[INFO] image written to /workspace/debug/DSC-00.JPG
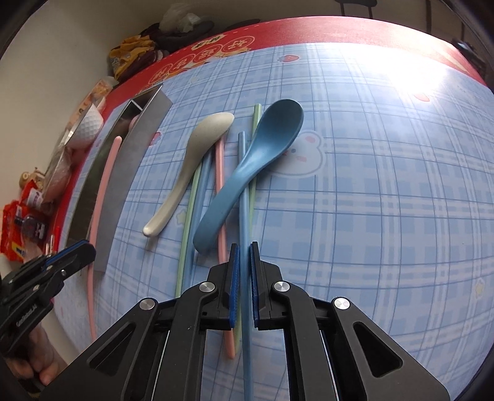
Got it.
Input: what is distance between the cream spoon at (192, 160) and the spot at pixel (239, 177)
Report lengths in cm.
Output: The distance from the cream spoon at (192, 160) to the spot at pixel (239, 177) is 6.1 cm.
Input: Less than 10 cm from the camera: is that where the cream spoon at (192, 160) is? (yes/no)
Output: no
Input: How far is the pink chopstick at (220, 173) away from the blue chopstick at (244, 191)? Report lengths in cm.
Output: The vector from the pink chopstick at (220, 173) to the blue chopstick at (244, 191) has a length of 3.3 cm.
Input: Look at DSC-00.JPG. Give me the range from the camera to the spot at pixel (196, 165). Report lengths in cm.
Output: The depth of the spot at pixel (196, 165) is 17.3 cm.
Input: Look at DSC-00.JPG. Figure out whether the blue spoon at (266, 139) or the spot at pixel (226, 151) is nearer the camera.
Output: Of the spot at pixel (226, 151) and the blue spoon at (266, 139), the camera is closer to the blue spoon at (266, 139).
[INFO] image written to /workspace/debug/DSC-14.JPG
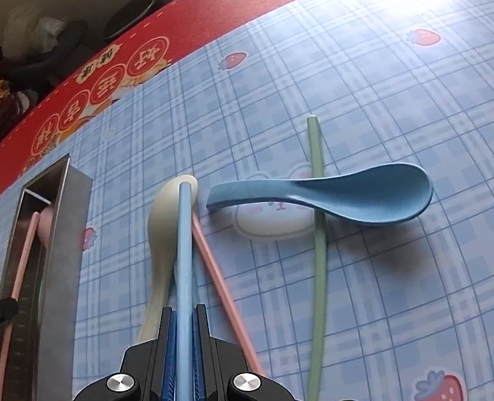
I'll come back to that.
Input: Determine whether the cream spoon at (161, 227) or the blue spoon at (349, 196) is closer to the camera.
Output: Between the cream spoon at (161, 227) and the blue spoon at (349, 196), the one that comes first in depth is the blue spoon.
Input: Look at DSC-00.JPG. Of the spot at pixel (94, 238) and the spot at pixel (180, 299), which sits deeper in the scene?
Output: Between the spot at pixel (180, 299) and the spot at pixel (94, 238), the one that lies farther from the camera is the spot at pixel (94, 238).
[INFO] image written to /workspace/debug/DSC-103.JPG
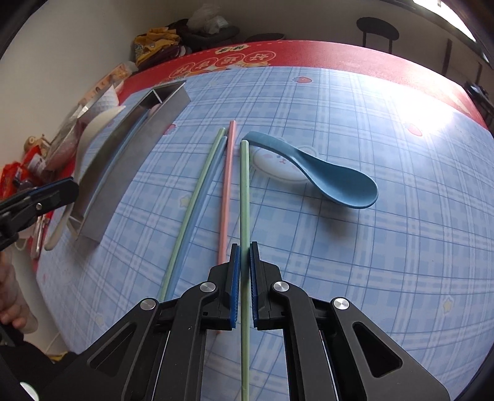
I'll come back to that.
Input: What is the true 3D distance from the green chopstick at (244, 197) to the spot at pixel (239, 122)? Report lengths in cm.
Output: Taking depth into account, the green chopstick at (244, 197) and the spot at pixel (239, 122) are 13.3 cm apart.
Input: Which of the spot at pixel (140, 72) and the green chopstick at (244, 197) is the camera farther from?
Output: Of the spot at pixel (140, 72) and the green chopstick at (244, 197), the more distant from the viewpoint is the spot at pixel (140, 72).
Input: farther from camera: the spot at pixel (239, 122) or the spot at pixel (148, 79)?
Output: Between the spot at pixel (239, 122) and the spot at pixel (148, 79), the greater distance from the camera belongs to the spot at pixel (148, 79).
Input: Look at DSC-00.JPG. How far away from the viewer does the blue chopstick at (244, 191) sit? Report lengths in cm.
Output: The image puts the blue chopstick at (244, 191) at a depth of 14.1 cm.
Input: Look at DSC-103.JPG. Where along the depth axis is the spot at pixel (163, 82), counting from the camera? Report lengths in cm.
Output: The spot at pixel (163, 82) is at a depth of 38.2 cm.
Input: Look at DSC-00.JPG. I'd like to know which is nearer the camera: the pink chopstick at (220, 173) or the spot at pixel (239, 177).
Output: From the camera's viewpoint, the closer of the pink chopstick at (220, 173) and the spot at pixel (239, 177) is the spot at pixel (239, 177).
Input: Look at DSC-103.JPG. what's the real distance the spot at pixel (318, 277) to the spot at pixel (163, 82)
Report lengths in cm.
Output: Taking depth into account, the spot at pixel (318, 277) and the spot at pixel (163, 82) are 51.5 cm apart.
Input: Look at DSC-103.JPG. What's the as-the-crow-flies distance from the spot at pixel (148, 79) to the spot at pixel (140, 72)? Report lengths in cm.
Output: distance from the spot at pixel (148, 79) to the spot at pixel (140, 72) is roughly 22.9 cm
